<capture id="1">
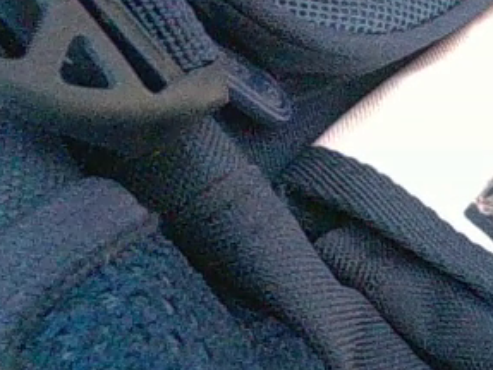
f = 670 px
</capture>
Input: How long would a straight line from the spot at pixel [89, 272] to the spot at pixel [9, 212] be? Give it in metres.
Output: 0.010 m
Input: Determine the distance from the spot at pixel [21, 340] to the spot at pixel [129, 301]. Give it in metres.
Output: 0.009 m
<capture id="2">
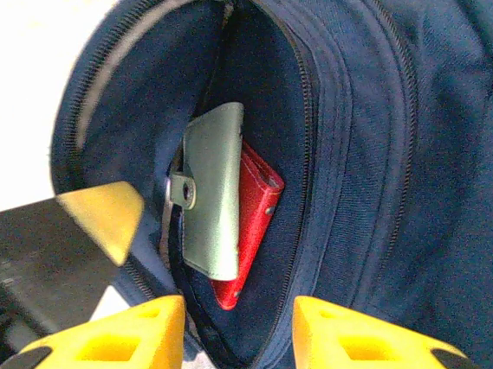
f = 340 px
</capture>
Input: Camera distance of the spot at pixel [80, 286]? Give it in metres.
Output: 0.122 m
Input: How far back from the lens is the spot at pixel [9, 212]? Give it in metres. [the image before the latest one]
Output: 0.064 m
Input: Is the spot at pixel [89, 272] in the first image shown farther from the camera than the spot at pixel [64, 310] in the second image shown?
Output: no
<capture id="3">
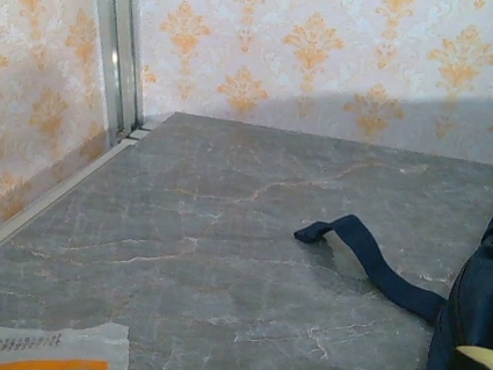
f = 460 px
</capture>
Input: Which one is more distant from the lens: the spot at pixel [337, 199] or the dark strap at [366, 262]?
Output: the spot at pixel [337, 199]
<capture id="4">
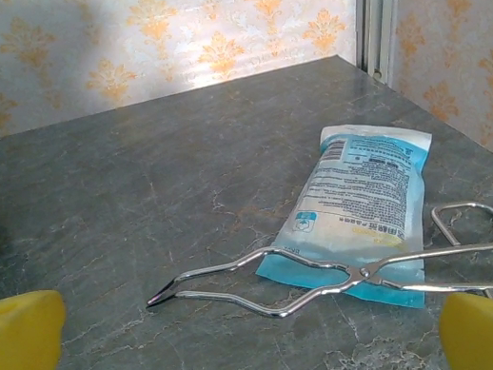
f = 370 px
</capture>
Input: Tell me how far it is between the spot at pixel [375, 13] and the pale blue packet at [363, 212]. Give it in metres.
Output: 0.334 m
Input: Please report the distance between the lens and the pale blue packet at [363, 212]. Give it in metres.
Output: 0.248 m
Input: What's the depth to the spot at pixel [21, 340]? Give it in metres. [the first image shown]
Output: 0.059 m
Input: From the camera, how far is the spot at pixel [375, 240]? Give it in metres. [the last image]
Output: 0.231 m
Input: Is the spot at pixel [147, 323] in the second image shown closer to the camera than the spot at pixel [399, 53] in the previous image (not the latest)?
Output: yes
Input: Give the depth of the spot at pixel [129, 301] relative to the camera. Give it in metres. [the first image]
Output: 0.060 m
